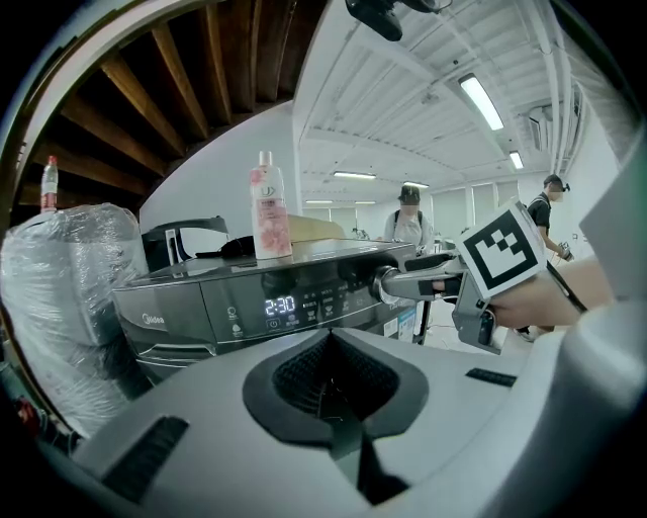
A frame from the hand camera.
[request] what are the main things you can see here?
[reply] a midea washing machine, a pink and white bottle, something wrapped in clear plastic, a black and white square marker, ceiling lights and a couple of people in the background.
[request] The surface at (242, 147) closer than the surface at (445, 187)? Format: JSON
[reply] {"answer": true}
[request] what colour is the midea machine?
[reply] black or dark grey
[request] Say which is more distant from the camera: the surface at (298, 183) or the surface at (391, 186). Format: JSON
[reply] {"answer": "surface at (391, 186)"}
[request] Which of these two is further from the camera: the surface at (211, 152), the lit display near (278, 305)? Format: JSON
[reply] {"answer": "surface at (211, 152)"}
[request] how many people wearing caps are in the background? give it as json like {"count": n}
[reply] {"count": 2}
